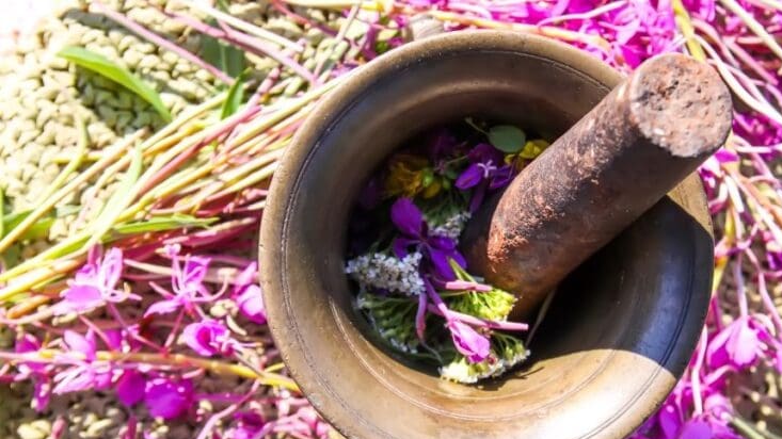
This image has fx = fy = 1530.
The green leaf at (115,76) is how far from the camera? No need to be exact. Use a full sentence.
The distance from the camera to the green leaf at (115,76) comes out to 0.48 m.

What's the grasp width for the pestle at (599,178)? No need to be exact. Use a full sentence.
The pestle at (599,178) measures 0.03 m across.

